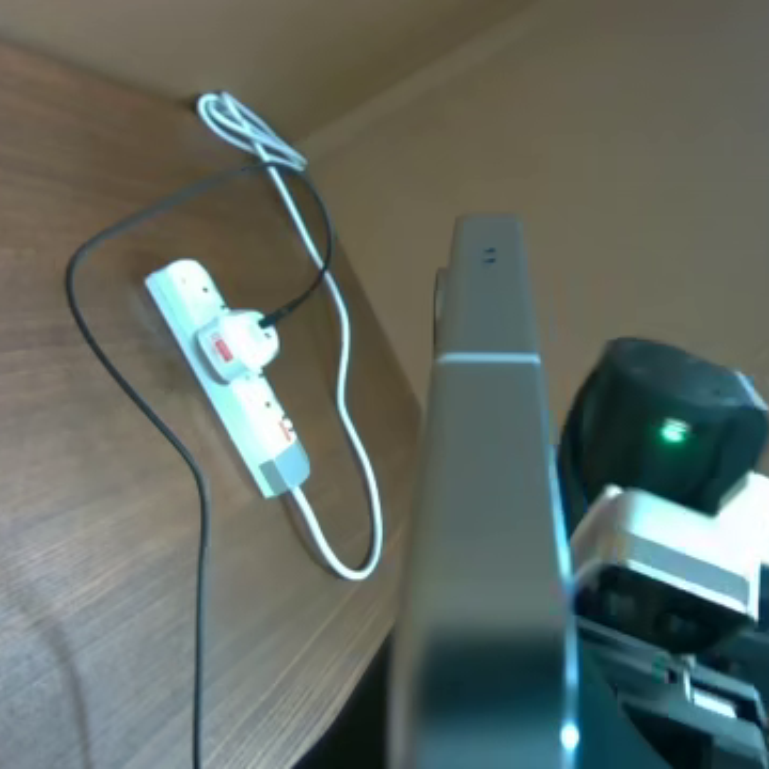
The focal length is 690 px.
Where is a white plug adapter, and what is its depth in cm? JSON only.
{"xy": [227, 344], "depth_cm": 51.7}
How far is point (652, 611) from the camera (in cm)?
19.6
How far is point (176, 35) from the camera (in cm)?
60.6
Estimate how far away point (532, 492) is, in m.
0.073
